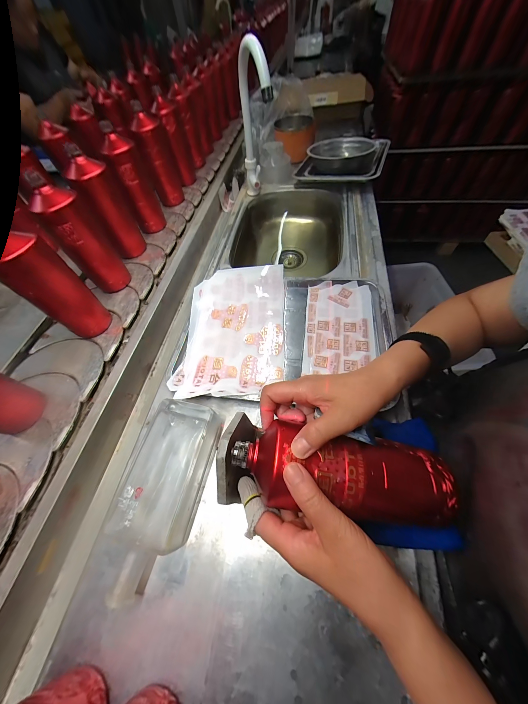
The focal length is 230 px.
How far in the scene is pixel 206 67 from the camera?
843 millimetres

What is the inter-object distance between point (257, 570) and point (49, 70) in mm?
2144

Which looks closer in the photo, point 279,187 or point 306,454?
point 306,454

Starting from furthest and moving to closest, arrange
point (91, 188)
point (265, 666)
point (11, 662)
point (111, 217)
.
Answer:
point (111, 217), point (91, 188), point (11, 662), point (265, 666)

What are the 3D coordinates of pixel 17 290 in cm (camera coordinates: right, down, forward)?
(-38.0, -9.5, 35.7)

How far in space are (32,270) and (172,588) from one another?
477 mm

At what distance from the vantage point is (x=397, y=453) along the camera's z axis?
0.238 meters

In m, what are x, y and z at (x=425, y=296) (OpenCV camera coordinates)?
(0.786, -0.272, 1.128)

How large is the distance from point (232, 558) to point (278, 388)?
0.748 ft

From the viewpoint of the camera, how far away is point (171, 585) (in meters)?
0.283

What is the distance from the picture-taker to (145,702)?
0.715 ft

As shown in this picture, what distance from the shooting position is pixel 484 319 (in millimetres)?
290

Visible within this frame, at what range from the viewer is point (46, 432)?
14.72 inches

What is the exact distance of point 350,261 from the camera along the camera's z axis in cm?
53.5

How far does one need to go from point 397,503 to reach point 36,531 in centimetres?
42.6

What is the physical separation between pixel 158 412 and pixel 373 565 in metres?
0.312

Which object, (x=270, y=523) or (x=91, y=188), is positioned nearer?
(x=270, y=523)

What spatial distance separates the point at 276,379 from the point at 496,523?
0.937 feet

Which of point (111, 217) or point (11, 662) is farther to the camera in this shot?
point (111, 217)

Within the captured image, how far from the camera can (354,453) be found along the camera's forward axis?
0.221 metres

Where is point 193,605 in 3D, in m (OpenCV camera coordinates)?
(-0.083, 0.295, 0.270)

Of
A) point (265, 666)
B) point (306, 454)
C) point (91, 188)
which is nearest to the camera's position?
point (306, 454)

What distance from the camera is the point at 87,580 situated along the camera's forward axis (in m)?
0.297
